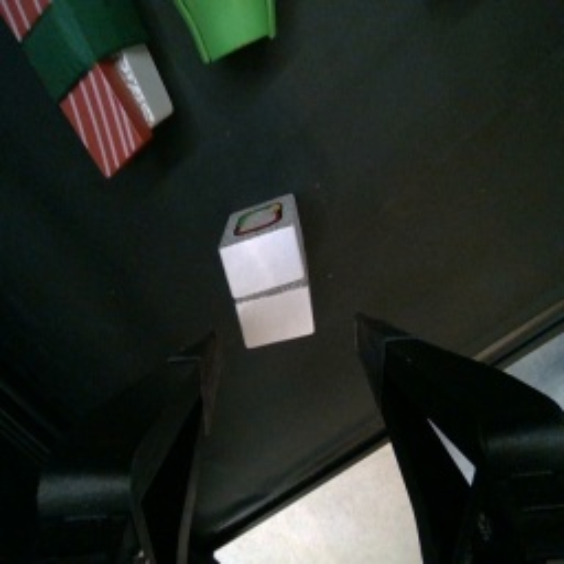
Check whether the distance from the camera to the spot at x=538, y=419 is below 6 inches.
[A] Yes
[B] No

A

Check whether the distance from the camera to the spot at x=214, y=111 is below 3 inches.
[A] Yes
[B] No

B

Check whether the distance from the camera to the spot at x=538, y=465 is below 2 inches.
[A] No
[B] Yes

A

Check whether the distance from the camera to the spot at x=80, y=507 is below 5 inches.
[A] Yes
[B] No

A

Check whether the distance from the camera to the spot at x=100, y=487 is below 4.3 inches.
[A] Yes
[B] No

A

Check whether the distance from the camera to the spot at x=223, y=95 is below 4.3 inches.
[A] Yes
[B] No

B

